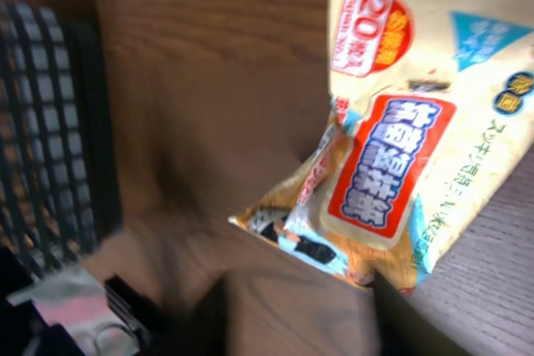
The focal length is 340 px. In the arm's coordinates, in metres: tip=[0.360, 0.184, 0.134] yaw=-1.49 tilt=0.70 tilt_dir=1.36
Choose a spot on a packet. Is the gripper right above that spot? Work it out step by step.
Packet: pixel (463, 59)
Going straight down, the gripper lands at: (424, 191)
Gap right in the image: about 0.015 m
Gap up in the image: about 0.068 m
Image right, in the arm's axes = (cos(yaw), sin(yaw)) = (cos(-1.49), sin(-1.49)) = (0.081, -0.997)
Image up, in the arm's axes = (-sin(yaw), cos(yaw)) = (0.997, 0.081)
Move = gap right * image right + gap up * image up = 0.015 * (0.081, -0.997) + 0.068 * (0.997, 0.081) = (0.069, -0.009) m
Goal = tip + move = (0.360, 0.184) + (0.069, -0.009) = (0.429, 0.175) m
Length of the move = sqrt(0.069^2 + (-0.009)^2) = 0.070 m
Lined up (within 0.02 m)? 0.070 >= 0.02, so no
